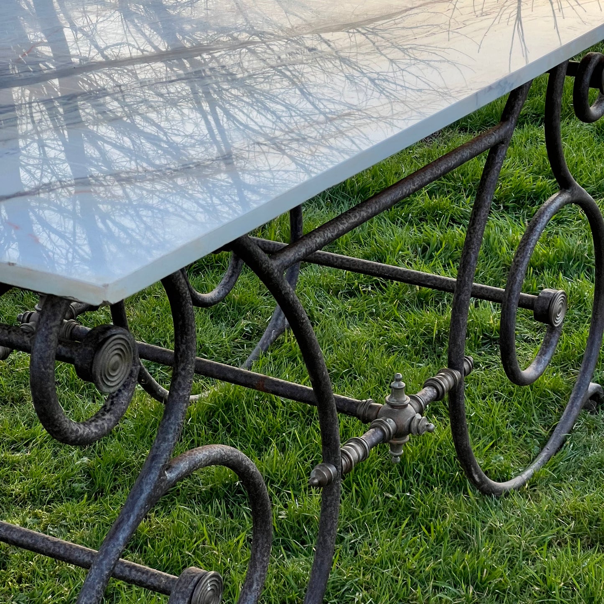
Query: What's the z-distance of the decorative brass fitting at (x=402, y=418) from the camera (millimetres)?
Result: about 2068 millimetres
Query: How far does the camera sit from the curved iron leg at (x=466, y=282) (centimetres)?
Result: about 211.9 centimetres
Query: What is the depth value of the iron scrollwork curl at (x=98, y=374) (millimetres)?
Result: about 1482 millimetres
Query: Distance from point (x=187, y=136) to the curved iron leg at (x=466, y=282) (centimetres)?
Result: about 69.3 centimetres
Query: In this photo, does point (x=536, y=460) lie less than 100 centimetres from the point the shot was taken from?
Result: no
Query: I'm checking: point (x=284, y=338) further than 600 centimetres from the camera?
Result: no
